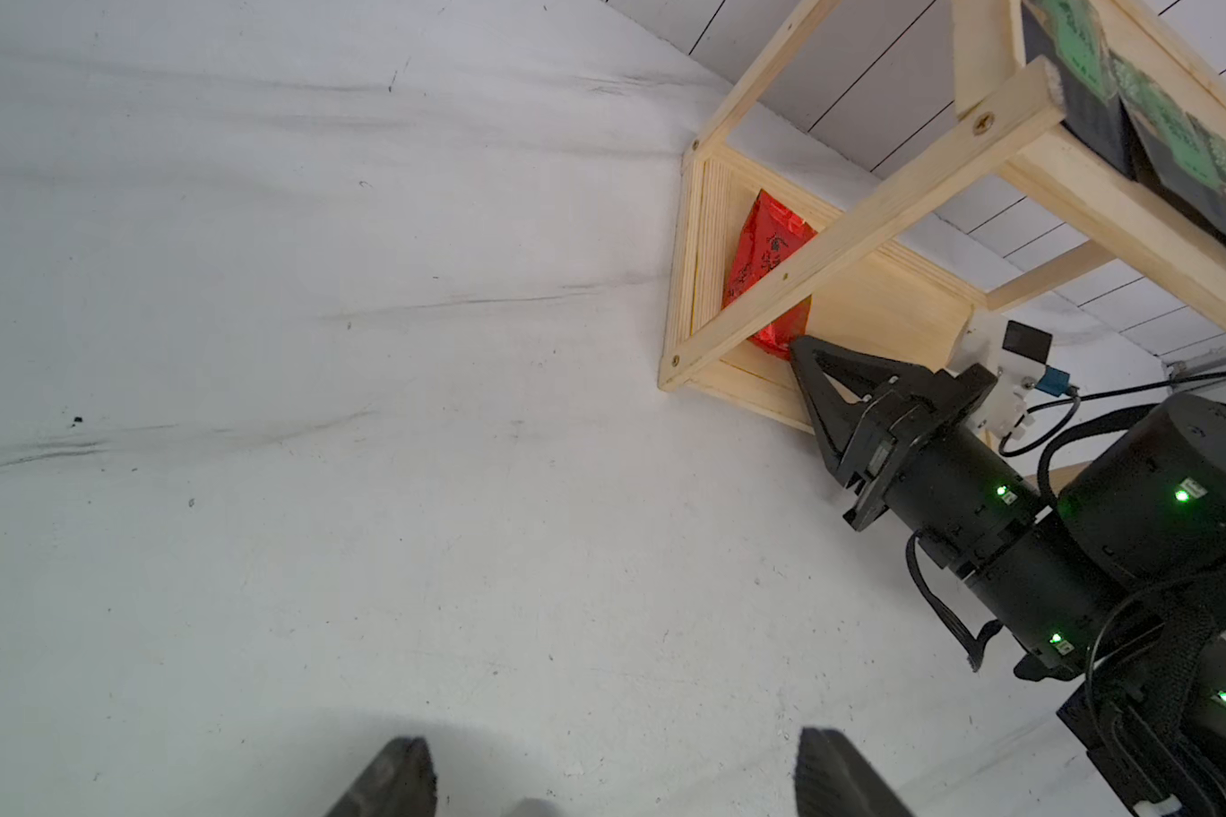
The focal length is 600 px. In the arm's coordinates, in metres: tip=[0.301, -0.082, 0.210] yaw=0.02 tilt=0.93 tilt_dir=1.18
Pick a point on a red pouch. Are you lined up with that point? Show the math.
Red pouch: pixel (775, 231)
Spot straight below the gripper: (383, 695)
Offset right in the picture ≈ 0.209 m
Offset up in the picture ≈ 0.257 m
Picture right, in the arm's axes = (cos(yaw), sin(yaw)) = (cos(0.02), sin(0.02)) = (1.000, 0.020)
Picture up, in the arm's axes = (-sin(yaw), cos(yaw)) = (-0.020, 1.000)
Move = offset right × picture right + offset up × picture up = 0.209 × (1.000, 0.020) + 0.257 × (-0.020, 1.000) = (0.204, 0.261) m
New position = tip + move = (0.301, -0.082) + (0.204, 0.261) = (0.505, 0.179) m
Length of the move = √(0.204² + 0.261²) = 0.331 m
Lined up (within 0.02 m)? 0.331 ≥ 0.02, so no
